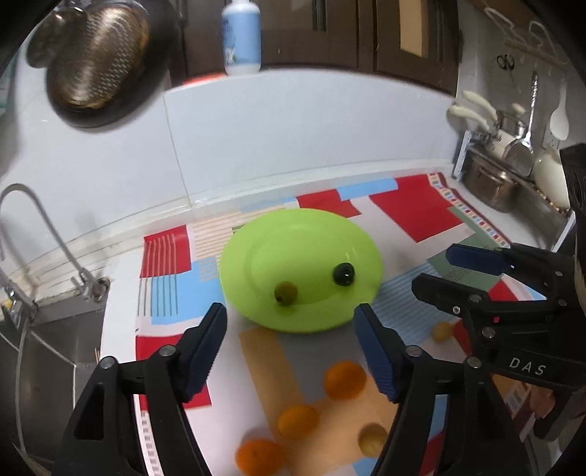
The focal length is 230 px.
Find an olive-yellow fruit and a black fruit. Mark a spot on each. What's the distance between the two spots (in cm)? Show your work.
Olive-yellow fruit: at (286, 292), depth ≈ 24.9 cm
Black fruit: at (343, 275), depth ≈ 26.3 cm
Gap in the image plane ≈ 7.1 cm
Depth gap = 26.3 - 24.9 = 1.4 cm
Straight-line distance = sqrt(gap in the image plane^2 + depth gap^2) = sqrt(7.1^2 + 1.4^2) = 7.2 cm
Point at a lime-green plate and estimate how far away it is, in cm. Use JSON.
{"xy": [293, 242], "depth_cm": 33.8}
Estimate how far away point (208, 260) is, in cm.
32.4
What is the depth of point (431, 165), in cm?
48.7
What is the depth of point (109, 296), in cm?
27.4
